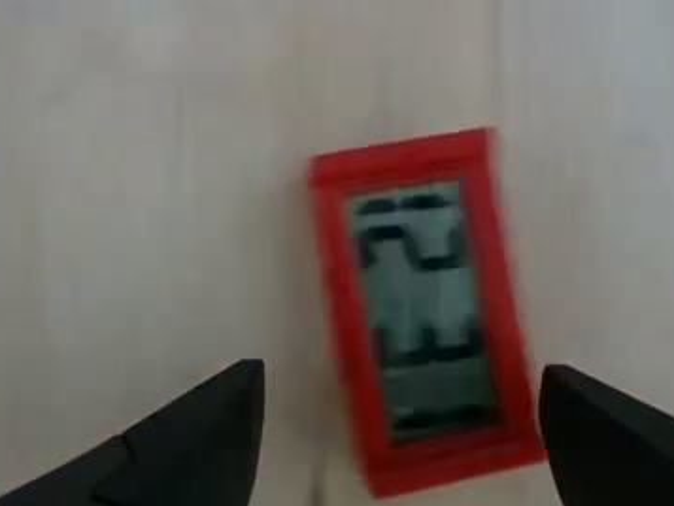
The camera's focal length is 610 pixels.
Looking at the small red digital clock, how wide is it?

3.4 centimeters

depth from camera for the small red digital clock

11.2 centimeters

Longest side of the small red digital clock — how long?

6.2 centimeters

